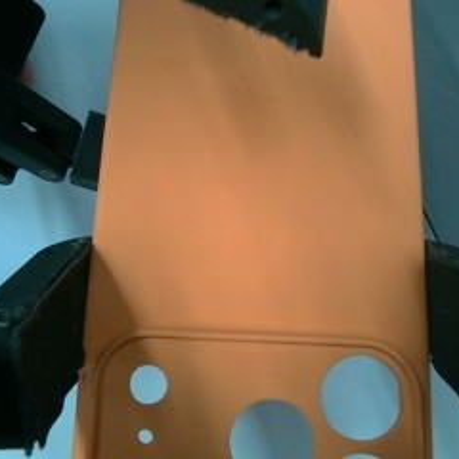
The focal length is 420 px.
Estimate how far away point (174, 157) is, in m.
0.085
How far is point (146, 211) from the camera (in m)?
0.083
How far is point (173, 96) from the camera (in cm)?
8.8
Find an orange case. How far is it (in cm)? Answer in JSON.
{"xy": [259, 261], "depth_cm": 8.0}
